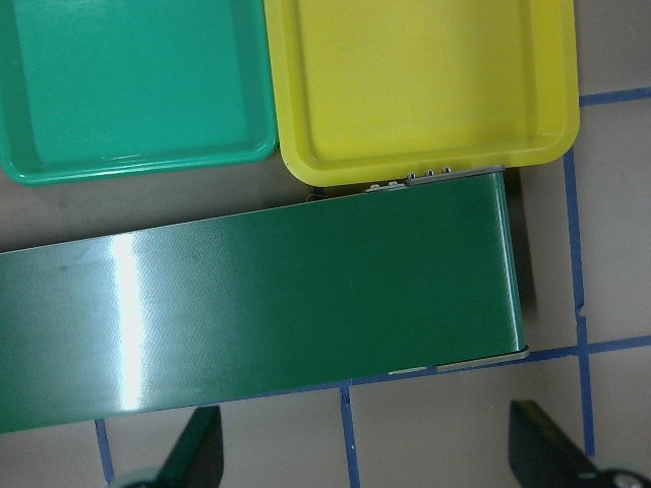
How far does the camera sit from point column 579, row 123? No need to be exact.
About 417mm.

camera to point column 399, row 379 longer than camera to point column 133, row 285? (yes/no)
Yes

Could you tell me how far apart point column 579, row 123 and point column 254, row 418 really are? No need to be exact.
Best guess: 410mm.

